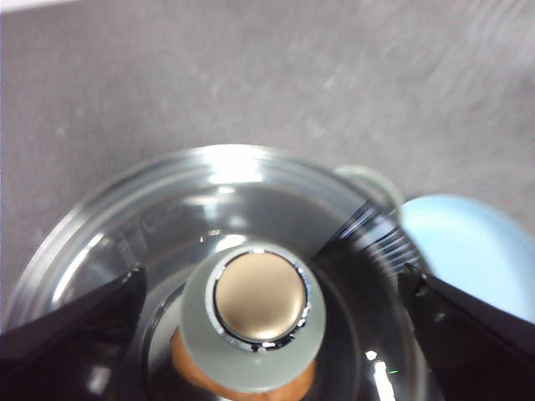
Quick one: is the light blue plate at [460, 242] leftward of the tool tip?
nope
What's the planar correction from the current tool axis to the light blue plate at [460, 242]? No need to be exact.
20 cm right / 12 cm down
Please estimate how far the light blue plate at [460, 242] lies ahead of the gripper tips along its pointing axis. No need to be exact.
27 cm
